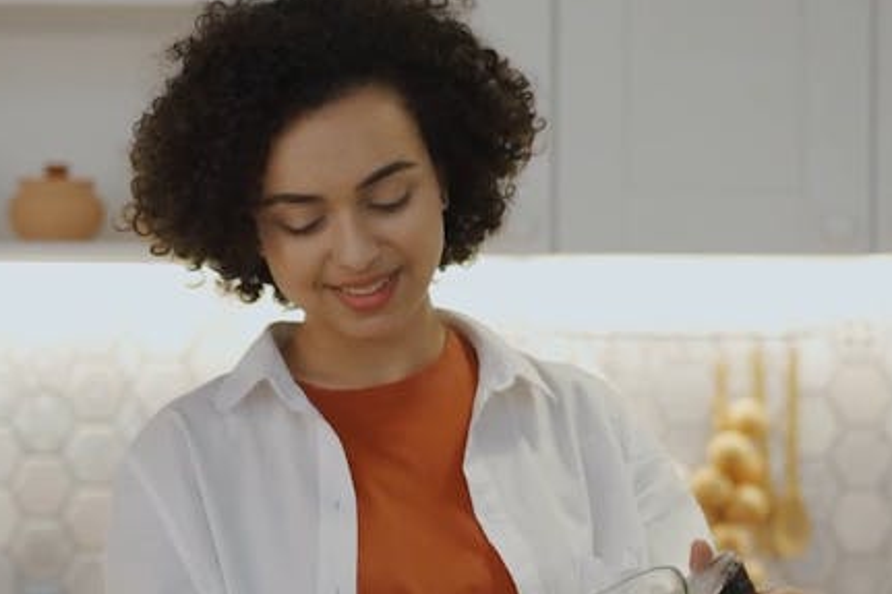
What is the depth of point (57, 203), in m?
3.189
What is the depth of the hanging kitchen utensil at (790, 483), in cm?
343.2
